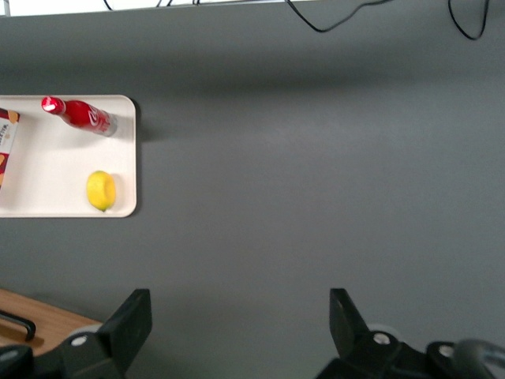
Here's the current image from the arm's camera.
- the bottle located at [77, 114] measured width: 4.9 centimetres
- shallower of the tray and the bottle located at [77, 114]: the bottle
